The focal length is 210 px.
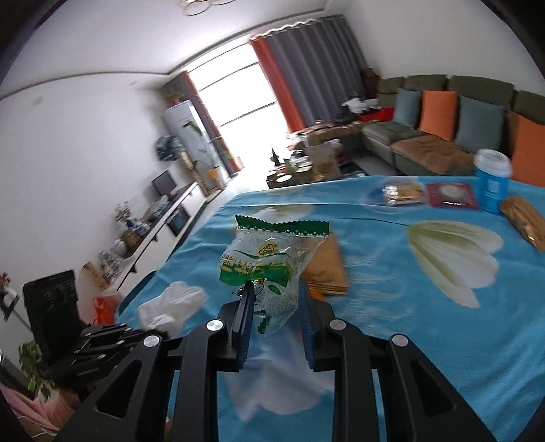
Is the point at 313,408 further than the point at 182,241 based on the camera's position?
No

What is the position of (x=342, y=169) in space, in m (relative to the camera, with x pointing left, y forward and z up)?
(-0.364, 1.049, 0.358)

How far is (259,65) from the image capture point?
2.422m

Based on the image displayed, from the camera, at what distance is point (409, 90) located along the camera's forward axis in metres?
1.281

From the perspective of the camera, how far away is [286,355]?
150mm

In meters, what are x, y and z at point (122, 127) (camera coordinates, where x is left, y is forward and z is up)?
(1.836, 1.780, 1.308)

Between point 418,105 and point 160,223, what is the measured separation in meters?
2.575

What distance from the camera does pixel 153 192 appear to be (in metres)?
2.194

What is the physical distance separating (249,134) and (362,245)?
3.669 m

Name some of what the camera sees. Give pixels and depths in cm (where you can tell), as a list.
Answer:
- brown wrapper (327, 272): 18.9 cm
- red packet (453, 196)
- cookie packet (402, 194): 23.3 cm
- gold wrapper (525, 221)
- white lid (493, 162)

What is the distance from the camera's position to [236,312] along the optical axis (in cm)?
8.7

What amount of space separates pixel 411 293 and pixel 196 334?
0.161 m

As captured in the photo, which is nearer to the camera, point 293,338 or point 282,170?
point 293,338

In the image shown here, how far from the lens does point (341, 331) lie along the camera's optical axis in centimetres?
7.0

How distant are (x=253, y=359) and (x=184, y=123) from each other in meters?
3.269

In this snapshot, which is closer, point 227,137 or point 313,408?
point 313,408

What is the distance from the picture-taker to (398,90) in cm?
134.9

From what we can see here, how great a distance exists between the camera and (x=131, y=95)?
6.282 feet
